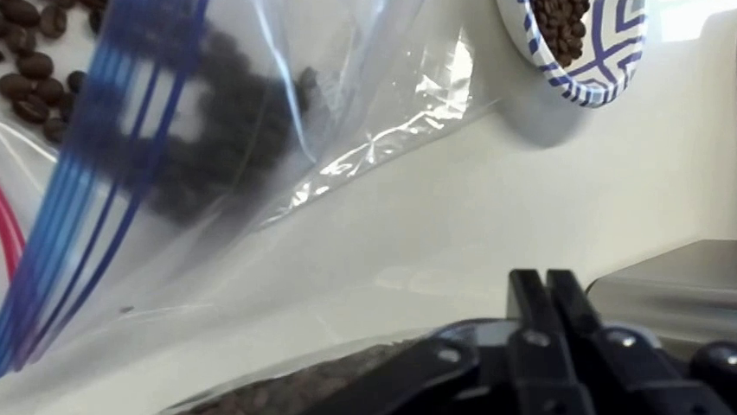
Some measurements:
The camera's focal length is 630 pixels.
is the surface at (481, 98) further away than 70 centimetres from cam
No.
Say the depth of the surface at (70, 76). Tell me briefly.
Somewhere near 21.6 centimetres.
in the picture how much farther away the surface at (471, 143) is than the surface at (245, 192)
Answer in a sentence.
The gap is 17.5 centimetres.
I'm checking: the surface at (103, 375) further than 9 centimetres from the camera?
Yes.
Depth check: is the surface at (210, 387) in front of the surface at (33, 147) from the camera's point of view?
No.
